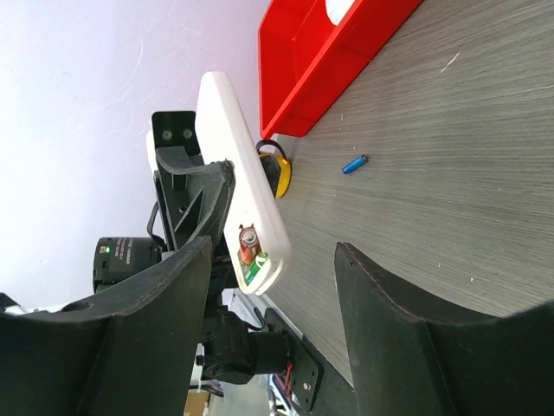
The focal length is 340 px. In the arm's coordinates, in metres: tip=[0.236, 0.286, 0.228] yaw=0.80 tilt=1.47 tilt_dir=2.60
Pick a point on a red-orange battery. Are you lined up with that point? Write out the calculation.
Red-orange battery: at (248, 240)
Where the gripper would land if lowered straight down: (276, 249)
Gap right in the picture ≈ -0.020 m
Gap up in the picture ≈ 0.009 m
Picture right, in the arm's axes = (cos(yaw), sin(yaw)) = (cos(0.80), sin(0.80)) = (0.697, 0.717)
Picture up, in the arm's axes = (-sin(yaw), cos(yaw)) = (-0.717, 0.697)
Move = gap right × picture right + gap up × picture up = -0.020 × (0.697, 0.717) + 0.009 × (-0.717, 0.697) = (-0.020, -0.008) m
Goal = tip + move = (0.236, 0.286) + (-0.020, -0.008) = (0.216, 0.278) m
Length of the move = √((-0.020)² + (-0.008)²) = 0.022 m
Lined up (within 0.02 m)? 0.022 ≥ 0.02, so no
